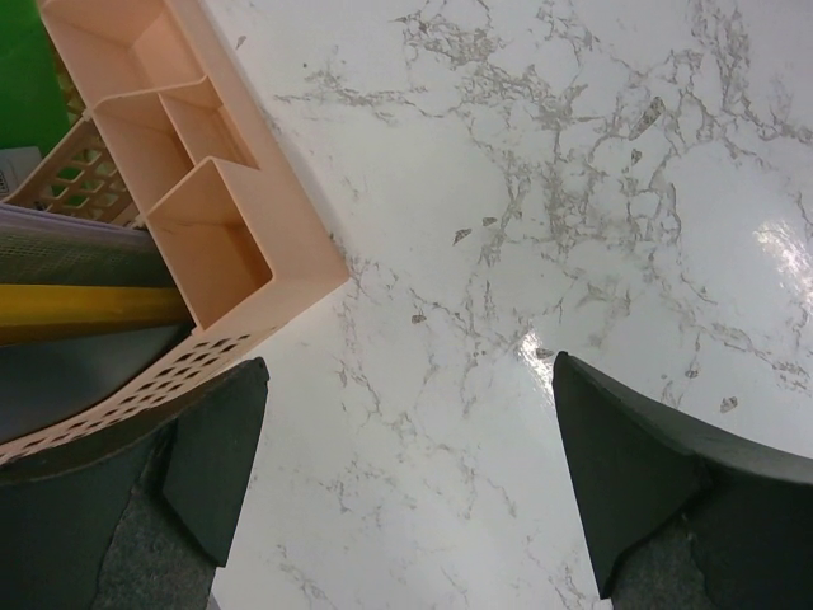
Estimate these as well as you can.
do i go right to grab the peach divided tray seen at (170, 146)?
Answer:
No
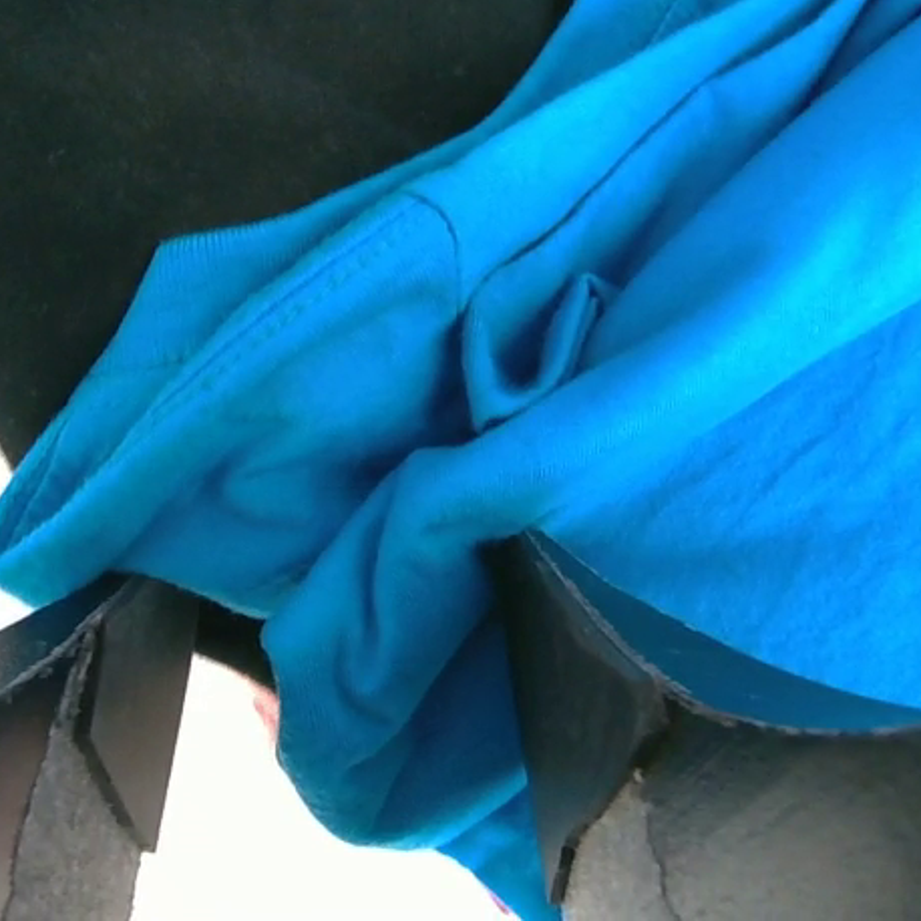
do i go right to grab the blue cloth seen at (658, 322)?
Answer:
Yes
